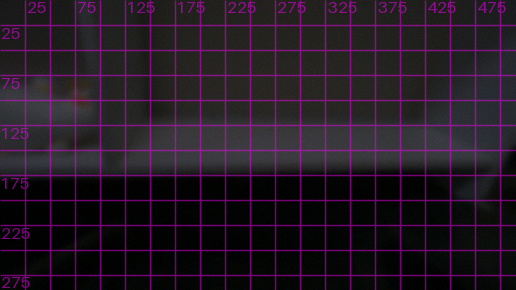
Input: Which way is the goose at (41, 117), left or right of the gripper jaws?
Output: left
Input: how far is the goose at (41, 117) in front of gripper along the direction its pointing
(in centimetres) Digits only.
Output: 18.4
